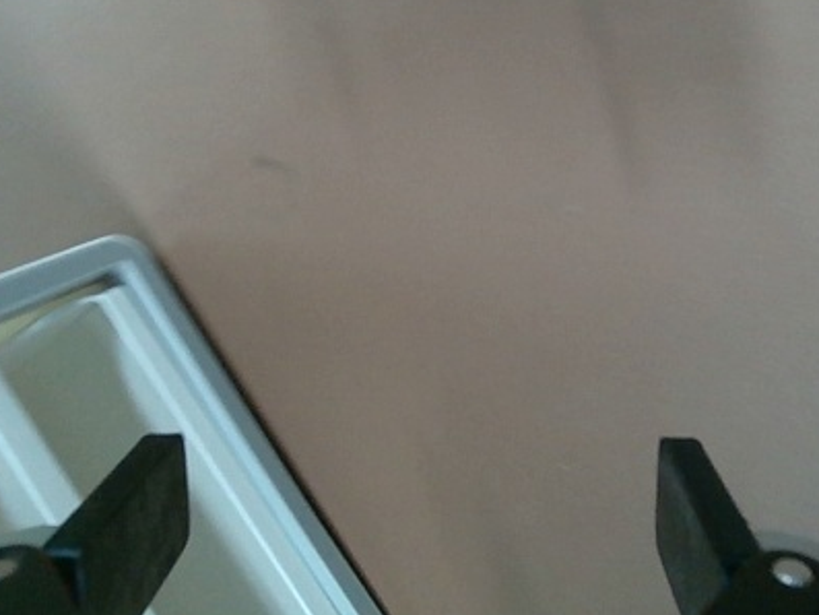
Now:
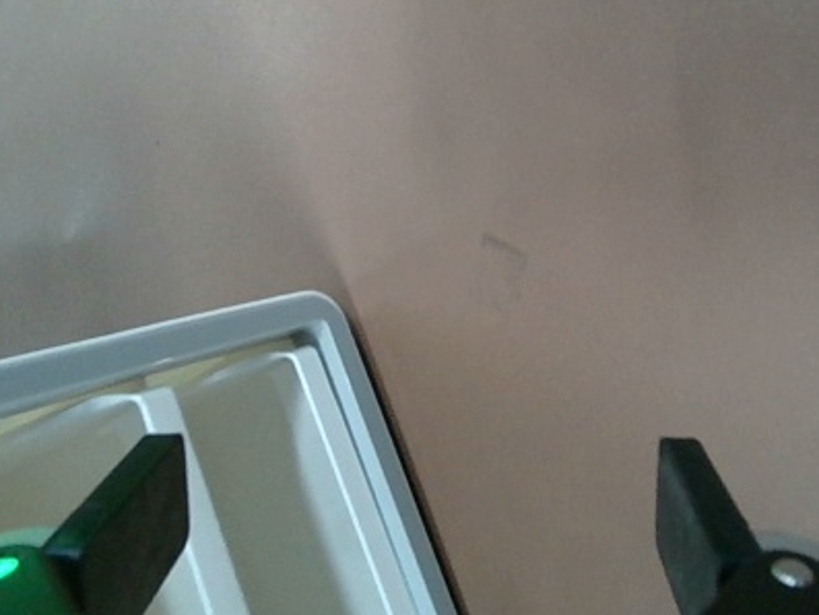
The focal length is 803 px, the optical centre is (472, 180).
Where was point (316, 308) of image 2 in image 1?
[120, 250]
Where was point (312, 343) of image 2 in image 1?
[121, 283]
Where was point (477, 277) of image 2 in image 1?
[262, 195]
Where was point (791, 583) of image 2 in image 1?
on the gripper
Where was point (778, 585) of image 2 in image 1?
on the gripper
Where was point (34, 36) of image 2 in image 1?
out of view
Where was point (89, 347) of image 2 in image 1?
out of view
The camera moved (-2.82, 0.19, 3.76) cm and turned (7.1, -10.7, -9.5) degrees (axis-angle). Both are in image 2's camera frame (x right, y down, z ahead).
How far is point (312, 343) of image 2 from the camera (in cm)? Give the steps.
Match in image 1: (121, 283)
Lens distortion: small
With the camera's turn undone = (121, 283) rotated by (-7.1, 10.7, 9.5) degrees = (263, 331)
Parallax in x = 263 − 312 = -49 px
Pixels from centre = 263 − 472 = -209 px
Depth = (focal length × move right − pixels from centre × move ahead) / parallax = (803 × (-2.82) − (-209) × 3.76) / (-49) = (-2264.46 − (-785.84)) / (-49) = -1478.62 / (-49) = 30.2 cm
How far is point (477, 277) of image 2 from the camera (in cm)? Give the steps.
Match in image 1: (262, 195)
Lens distortion: small
With the camera's turn undone = (262, 195) rotated by (-7.1, 10.7, 9.5) degrees = (407, 271)
Parallax in x = 407 − 477 = -70 px
Pixels from centre = 407 − 472 = -65 px
Depth = (focal length × move right − pixels from centre × move ahead) / parallax = (803 × (-2.82) − (-65) × 3.76) / (-70) = (-2264.46 − (-244.4)) / (-70) = -2020.06 / (-70) = 28.9 cm
